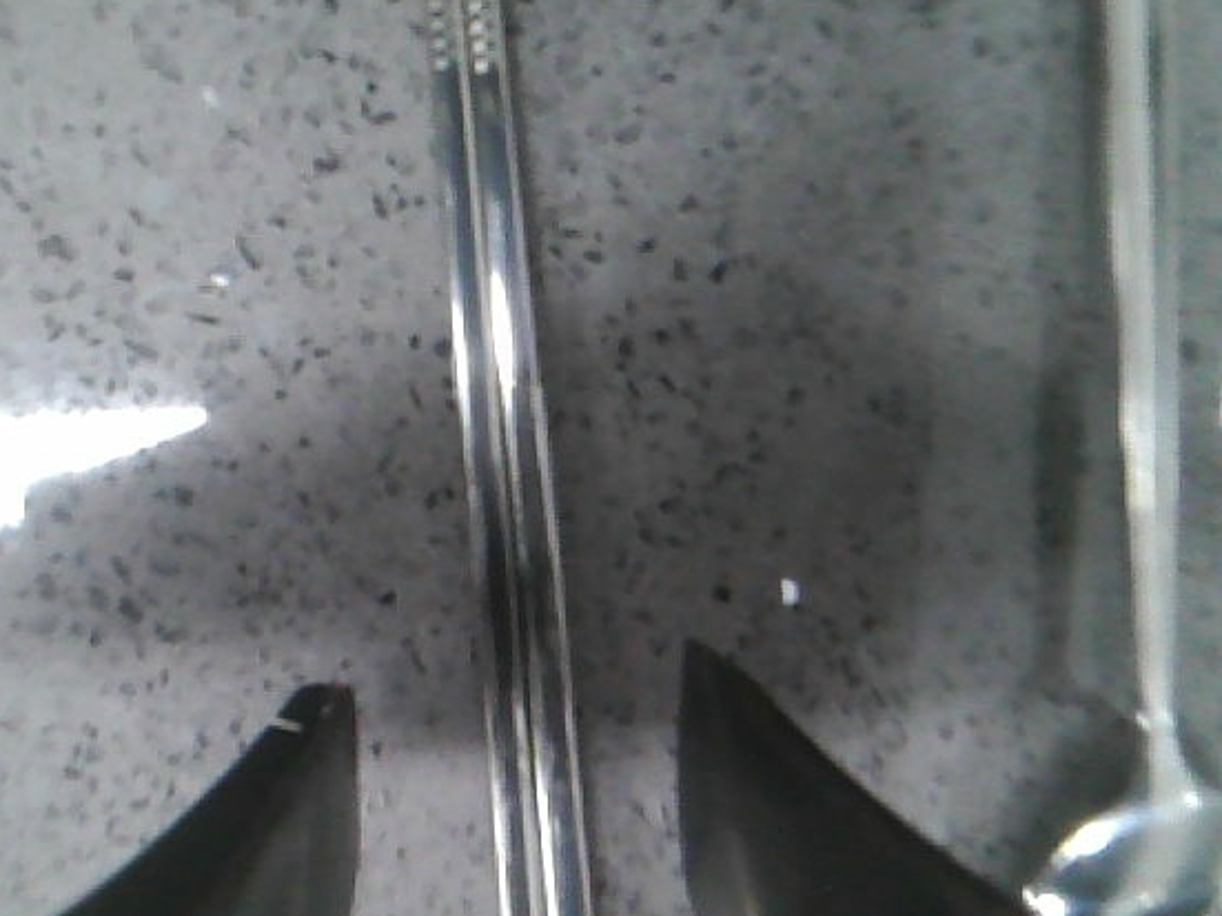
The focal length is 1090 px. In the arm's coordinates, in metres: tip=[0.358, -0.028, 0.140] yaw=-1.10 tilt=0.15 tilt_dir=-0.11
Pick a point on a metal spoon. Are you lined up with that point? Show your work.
Metal spoon: at (1129, 877)
Spot straight below the gripper: (513, 663)
Gap right in the image ≈ 0.090 m
Gap up in the image ≈ -0.040 m
Image right, in the arm's axes = (cos(yaw), sin(yaw)) = (cos(-1.10), sin(-1.10)) = (0.454, -0.891)
Image up, in the arm's axes = (-sin(yaw), cos(yaw)) = (0.891, 0.454)
Move = gap right × image right + gap up × image up = 0.090 × (0.454, -0.891) + (-0.040) × (0.891, 0.454) = (0.005, -0.098) m
Target = tip + move = (0.358, -0.028) + (0.005, -0.098) = (0.363, -0.126) m
Distance to move = √(0.005² + (-0.098)²) = 0.098 m
Lined up (within 0.02 m)? 0.098 ≥ 0.02, so no
